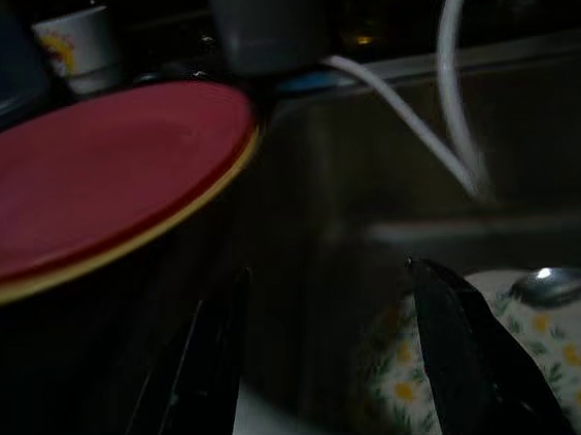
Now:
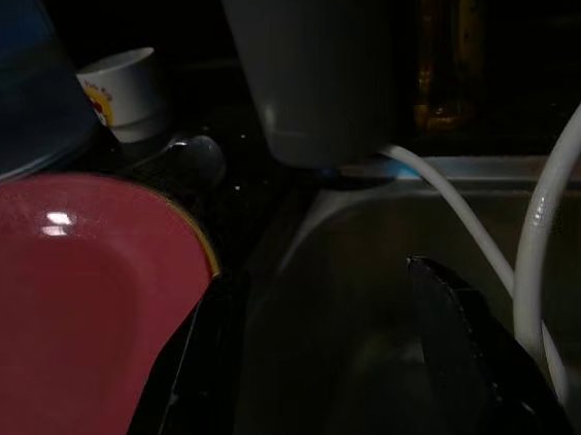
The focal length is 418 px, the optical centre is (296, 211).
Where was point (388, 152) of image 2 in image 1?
[328, 61]
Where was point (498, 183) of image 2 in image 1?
[412, 75]
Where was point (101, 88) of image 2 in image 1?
[63, 36]
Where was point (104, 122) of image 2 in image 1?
[63, 73]
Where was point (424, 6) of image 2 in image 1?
out of view
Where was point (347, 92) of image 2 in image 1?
[299, 7]
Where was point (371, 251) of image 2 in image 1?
[325, 141]
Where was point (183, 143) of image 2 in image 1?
[150, 76]
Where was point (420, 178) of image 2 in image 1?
[356, 80]
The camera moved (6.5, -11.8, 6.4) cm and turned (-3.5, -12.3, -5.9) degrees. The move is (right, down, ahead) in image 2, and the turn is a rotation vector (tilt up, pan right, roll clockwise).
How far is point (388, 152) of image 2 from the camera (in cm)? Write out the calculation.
Same point in image 1: (328, 61)
Lens distortion: small
Without the rotation = (328, 61) rotated by (3.5, 12.3, 5.9) degrees = (441, 33)
Shift in y = 33 − 152 = -119 px
Pixels from centre = 33 − 211 = -178 px
Depth = (focal length × move down − pixels from centre × move ahead) / shift = (418 × (-11.8) − (-178) × 6.4) / (-119) = (-4932.4 − (-1139.2)) / (-119) = -3793.2 / (-119) = 31.9 cm
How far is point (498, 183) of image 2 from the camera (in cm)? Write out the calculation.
Same point in image 1: (412, 75)
Lens distortion: small
Without the rotation = (412, 75) rotated by (3.5, 12.3, 5.9) degrees = (537, 51)
Shift in y = 51 − 183 = -132 px
Pixels from centre = 51 − 211 = -160 px
Depth = (focal length × move down − pixels from centre × move ahead) / shift = (418 × (-11.8) − (-160) × 6.4) / (-132) = (-4932.4 − (-1024)) / (-132) = -3908.4 / (-132) = 29.6 cm
